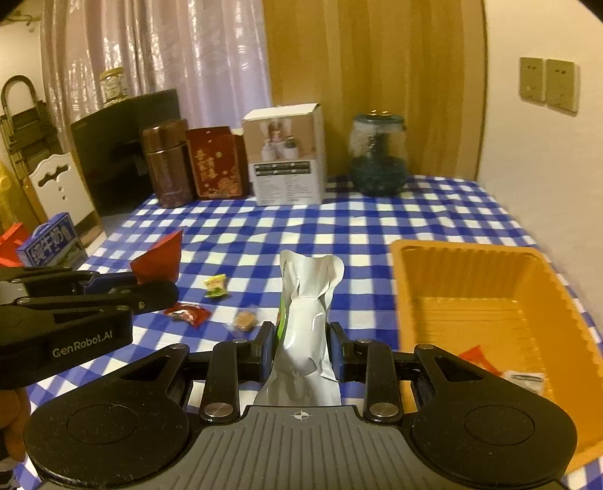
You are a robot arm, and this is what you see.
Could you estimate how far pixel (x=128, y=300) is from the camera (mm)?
It's 130 mm away.
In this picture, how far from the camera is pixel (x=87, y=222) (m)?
That's 1.222 m.
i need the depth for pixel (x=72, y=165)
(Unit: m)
It's about 1.067 m away.
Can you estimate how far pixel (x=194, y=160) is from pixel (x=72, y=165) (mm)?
They're about 1146 mm apart.
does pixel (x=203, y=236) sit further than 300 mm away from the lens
Yes.
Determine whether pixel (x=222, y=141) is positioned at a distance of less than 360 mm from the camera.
No.
